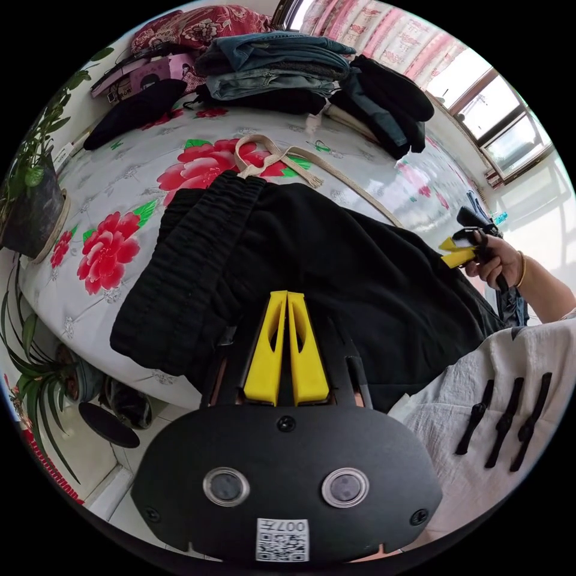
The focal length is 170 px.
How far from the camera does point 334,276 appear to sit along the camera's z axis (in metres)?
0.161

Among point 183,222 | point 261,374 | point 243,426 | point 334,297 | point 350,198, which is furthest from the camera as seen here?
point 350,198

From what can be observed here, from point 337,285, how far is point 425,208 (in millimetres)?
371

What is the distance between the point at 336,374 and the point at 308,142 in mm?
365

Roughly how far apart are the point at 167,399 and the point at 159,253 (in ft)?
0.456

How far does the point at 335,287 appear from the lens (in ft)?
0.529

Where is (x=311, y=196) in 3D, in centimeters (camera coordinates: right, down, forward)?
(2.3, -10.0, 15.8)

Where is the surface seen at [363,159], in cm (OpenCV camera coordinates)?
(15.9, -28.4, 27.5)

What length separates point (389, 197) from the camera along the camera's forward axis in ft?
0.852

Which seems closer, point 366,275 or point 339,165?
point 366,275

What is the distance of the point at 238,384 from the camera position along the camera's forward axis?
2.44 inches

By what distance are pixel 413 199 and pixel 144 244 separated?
19.59 inches

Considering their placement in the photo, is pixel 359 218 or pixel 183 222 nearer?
pixel 183 222

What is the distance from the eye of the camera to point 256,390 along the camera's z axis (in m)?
0.061

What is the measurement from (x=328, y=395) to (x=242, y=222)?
139 millimetres

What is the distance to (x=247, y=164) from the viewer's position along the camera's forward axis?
7.75 inches

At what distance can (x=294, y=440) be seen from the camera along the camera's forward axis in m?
0.041

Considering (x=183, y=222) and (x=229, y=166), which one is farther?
(x=229, y=166)

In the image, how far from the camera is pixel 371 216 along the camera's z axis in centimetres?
22.9

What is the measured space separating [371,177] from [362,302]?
26.8 cm

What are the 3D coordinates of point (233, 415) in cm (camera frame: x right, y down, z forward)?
(-1.9, 4.2, 4.7)

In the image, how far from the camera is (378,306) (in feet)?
0.550

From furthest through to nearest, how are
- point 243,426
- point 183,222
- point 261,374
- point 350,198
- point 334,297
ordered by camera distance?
point 350,198 > point 334,297 > point 183,222 > point 261,374 > point 243,426
